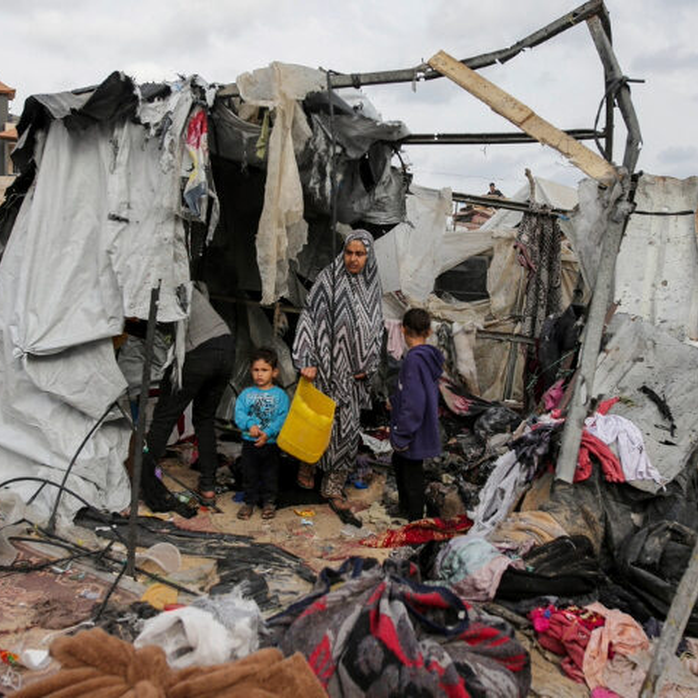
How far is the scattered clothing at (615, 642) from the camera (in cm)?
288.7
